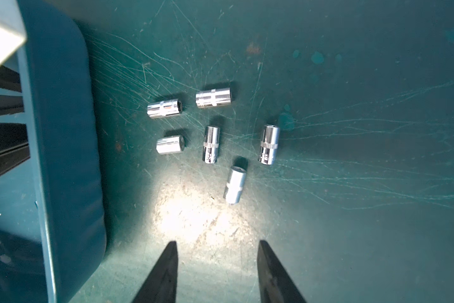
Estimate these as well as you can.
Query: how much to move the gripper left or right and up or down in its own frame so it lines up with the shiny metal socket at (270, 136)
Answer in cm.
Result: right by 4.1 cm, up by 2.3 cm
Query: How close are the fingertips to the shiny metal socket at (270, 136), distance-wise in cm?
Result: approximately 8.7 cm
